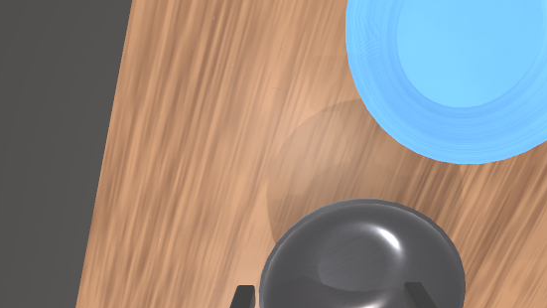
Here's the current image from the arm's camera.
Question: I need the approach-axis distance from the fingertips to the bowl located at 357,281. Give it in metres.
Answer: ~0.120 m

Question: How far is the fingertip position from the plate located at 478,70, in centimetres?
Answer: ~19.6 cm

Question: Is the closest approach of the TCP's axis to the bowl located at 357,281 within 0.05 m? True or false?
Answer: false

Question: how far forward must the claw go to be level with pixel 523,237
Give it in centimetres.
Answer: ~12.5 cm

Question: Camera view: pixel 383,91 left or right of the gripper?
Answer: right

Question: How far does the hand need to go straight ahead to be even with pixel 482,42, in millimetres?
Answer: ~122 mm

